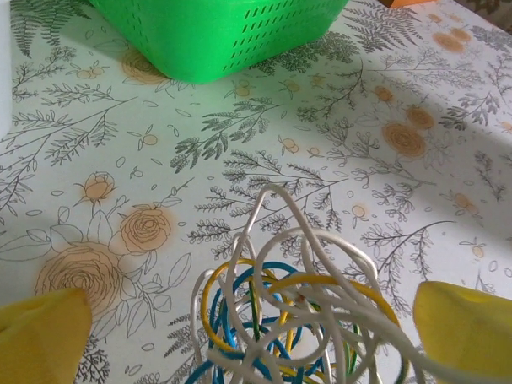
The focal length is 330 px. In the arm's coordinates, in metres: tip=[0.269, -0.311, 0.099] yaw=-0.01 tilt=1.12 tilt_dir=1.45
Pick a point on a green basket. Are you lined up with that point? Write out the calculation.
Green basket: pixel (218, 21)
Spot straight below the gripper: (214, 354)
Error right in the picture ≈ -0.017 m
Error up in the picture ≈ 0.165 m
Picture right, in the arm's axes = (cos(yaw), sin(yaw)) = (cos(-0.01), sin(-0.01)) = (1.000, -0.010)
Picture up, in the arm's axes = (-sin(yaw), cos(yaw)) = (0.010, 1.000)
Move = error right · picture right + error up · picture up = -0.017 · (1.000, -0.010) + 0.165 · (0.010, 1.000) = (-0.015, 0.165) m
Target = tip + move = (0.269, -0.311) + (-0.015, 0.165) = (0.254, -0.146) m
Distance to move = √((-0.015)² + 0.165²) = 0.166 m
Lined up (within 0.02 m)? 0.166 ≥ 0.02, so no
